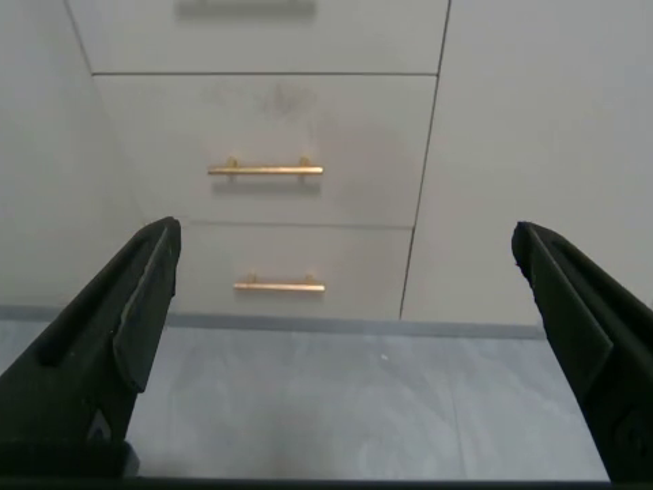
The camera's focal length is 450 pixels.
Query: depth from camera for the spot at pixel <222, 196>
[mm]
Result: 667mm
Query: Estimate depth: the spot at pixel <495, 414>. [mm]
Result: 788mm
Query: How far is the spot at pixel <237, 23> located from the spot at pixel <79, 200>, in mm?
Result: 384mm
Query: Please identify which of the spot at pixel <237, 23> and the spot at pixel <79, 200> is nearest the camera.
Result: the spot at pixel <237, 23>
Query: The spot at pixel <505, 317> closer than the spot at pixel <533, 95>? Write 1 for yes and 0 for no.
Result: 0
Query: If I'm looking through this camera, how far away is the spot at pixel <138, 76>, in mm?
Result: 539mm
